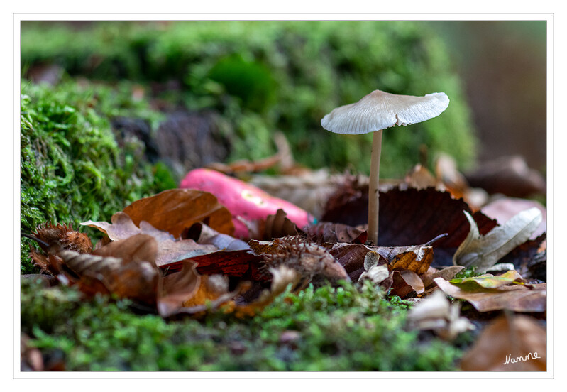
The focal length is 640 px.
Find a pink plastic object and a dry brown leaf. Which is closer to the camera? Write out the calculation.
Pink plastic object: pixel (242, 199), depth: about 27.3 cm
Dry brown leaf: pixel (406, 215), depth: about 24.7 cm
Depths: 24.7 < 27.3
Closer to the camera: dry brown leaf
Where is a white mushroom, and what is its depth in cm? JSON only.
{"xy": [376, 121], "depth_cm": 20.4}
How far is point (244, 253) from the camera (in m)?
0.214
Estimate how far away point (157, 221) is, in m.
0.240
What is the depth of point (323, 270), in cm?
19.8
